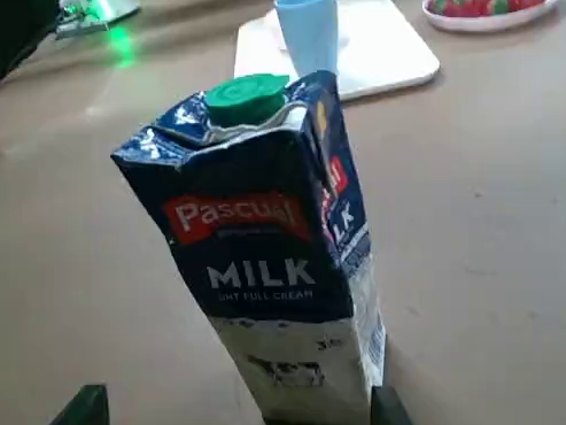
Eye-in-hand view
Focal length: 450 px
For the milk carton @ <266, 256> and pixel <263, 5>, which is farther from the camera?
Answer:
pixel <263, 5>
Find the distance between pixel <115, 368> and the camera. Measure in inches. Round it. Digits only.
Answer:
13
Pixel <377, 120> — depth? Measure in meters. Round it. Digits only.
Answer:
0.51
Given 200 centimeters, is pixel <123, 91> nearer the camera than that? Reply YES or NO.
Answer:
YES.
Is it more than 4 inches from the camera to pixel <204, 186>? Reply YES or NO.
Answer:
YES.
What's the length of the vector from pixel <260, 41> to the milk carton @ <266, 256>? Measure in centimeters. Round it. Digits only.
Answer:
65
